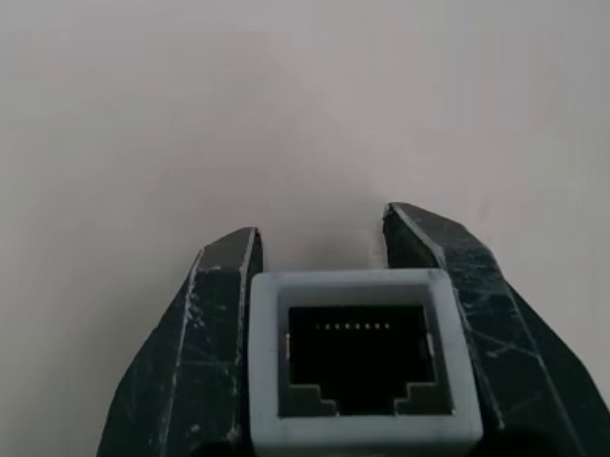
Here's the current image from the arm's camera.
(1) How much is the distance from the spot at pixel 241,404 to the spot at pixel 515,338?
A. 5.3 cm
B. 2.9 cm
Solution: B.
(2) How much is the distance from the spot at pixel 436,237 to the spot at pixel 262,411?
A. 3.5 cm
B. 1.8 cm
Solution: A.
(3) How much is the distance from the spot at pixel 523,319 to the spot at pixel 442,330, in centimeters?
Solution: 1.0 cm.
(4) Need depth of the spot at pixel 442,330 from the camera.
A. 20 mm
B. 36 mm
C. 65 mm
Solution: C.
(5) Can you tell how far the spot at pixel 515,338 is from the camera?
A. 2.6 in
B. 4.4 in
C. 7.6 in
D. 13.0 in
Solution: A.
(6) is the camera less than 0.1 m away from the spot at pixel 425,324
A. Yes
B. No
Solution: A.
